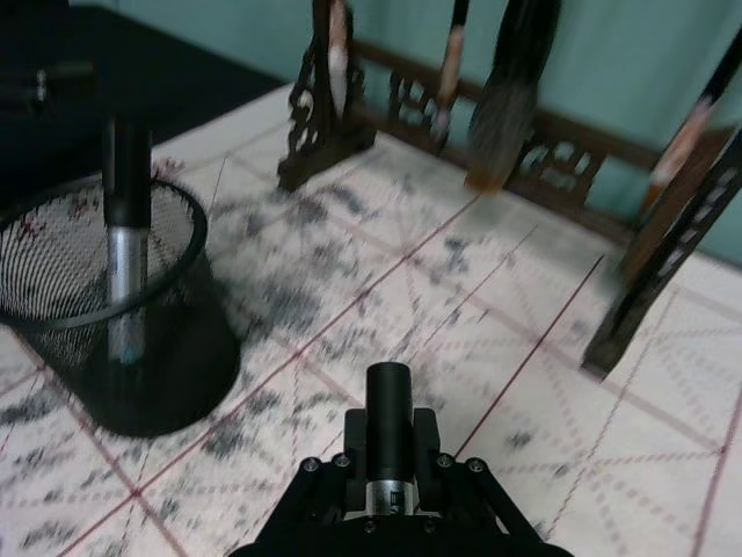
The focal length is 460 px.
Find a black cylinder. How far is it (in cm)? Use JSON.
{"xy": [390, 461], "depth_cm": 14.4}
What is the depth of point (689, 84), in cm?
28.1
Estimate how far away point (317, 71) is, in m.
0.310
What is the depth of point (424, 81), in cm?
27.5
